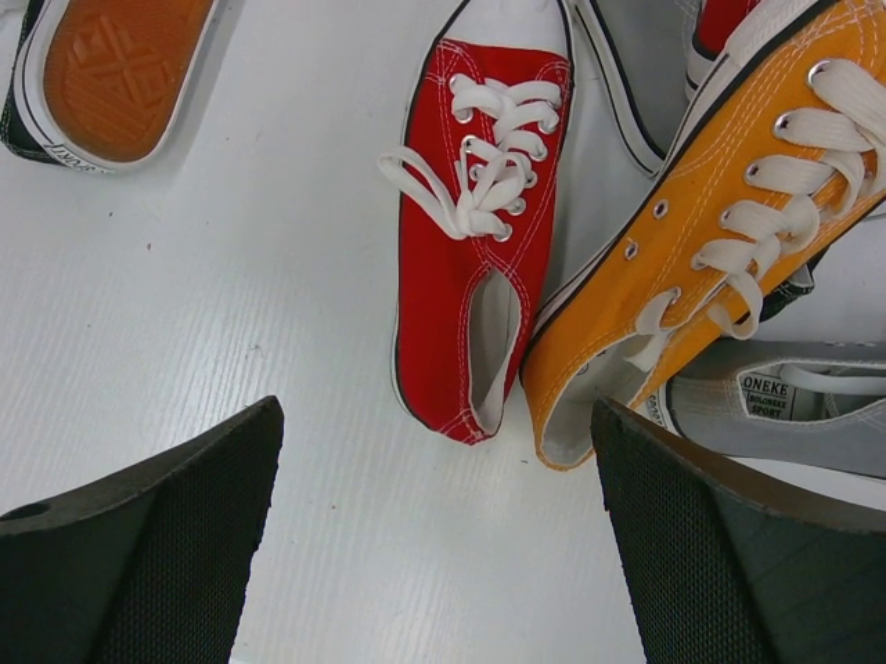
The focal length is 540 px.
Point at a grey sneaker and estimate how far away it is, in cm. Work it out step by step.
Position in the image: (805, 404)
Endpoints: (762, 459), (764, 343)
Span in pixels = sqrt((764 - 762)^2 + (459 - 343)^2) = 116 px
Actual span ≈ 6.0 cm
Depth = focal length * actual span / span in pixels = 540 * 6.0 / 116 = 27.9 cm
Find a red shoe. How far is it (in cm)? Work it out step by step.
Position in the image: (472, 169)
Endpoints: (401, 205), (552, 227)
Span in pixels = sqrt((552 - 401)^2 + (227 - 205)^2) = 153 px
Actual span ≈ 7.8 cm
Depth = focal length * actual span / span in pixels = 540 * 7.8 / 153 = 27.5 cm
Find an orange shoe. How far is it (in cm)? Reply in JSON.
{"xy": [773, 169], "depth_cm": 18.1}
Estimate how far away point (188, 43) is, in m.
0.288
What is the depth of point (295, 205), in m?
0.307
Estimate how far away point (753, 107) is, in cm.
18.8
